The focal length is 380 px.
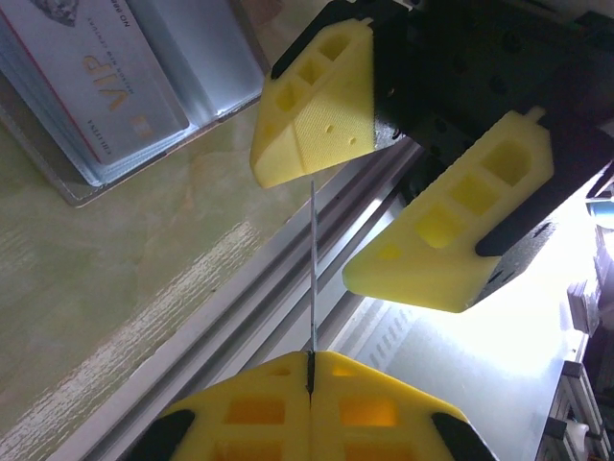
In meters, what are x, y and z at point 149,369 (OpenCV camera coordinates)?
(-0.089, 0.079, 0.212)

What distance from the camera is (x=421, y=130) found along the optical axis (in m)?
0.17

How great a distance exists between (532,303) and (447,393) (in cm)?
25.5

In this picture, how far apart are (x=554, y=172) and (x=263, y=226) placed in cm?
19.5

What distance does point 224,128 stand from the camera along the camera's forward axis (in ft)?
0.80

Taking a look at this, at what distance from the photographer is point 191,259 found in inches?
8.98

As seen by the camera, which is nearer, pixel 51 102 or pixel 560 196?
pixel 560 196

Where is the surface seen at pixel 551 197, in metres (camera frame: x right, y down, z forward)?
(0.057, -0.008, 0.087)

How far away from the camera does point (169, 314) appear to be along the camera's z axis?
21.9 centimetres

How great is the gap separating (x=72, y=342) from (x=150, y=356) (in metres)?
0.04

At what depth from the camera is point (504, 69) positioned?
11.7 centimetres

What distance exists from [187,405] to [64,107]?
0.17 m

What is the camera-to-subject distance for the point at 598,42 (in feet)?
0.32

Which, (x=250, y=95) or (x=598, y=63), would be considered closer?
(x=598, y=63)

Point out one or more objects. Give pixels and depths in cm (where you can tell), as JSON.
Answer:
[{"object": "credit card", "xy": [313, 279]}, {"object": "metal rail", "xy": [240, 336], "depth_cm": 25.1}, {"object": "card holder", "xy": [205, 58], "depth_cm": 22.8}, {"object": "VIP card", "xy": [106, 86], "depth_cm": 18.9}, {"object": "mottled green table", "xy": [114, 289], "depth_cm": 20.0}]

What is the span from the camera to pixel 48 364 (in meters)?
0.18

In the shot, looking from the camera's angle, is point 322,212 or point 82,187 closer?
point 82,187

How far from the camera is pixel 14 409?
0.17 metres
